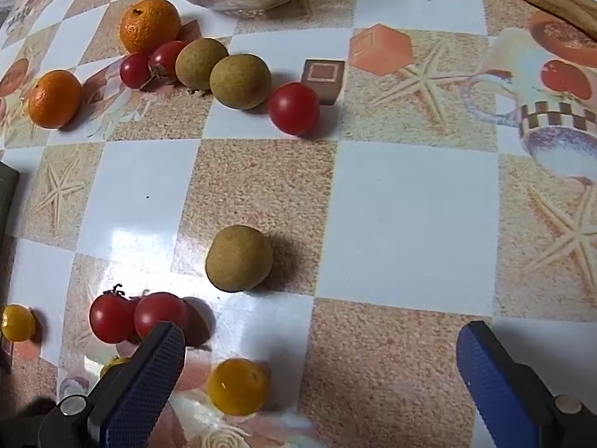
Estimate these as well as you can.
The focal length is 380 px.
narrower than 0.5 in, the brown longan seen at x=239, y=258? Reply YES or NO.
NO
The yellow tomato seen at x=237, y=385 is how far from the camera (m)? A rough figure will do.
The depth is 0.12 m.
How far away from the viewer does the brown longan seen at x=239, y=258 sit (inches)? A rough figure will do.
About 5 in.
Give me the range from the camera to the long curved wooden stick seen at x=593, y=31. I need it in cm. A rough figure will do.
I'd estimate 13 cm.
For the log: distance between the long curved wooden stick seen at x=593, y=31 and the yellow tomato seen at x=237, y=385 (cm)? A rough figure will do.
That's roughly 22 cm.
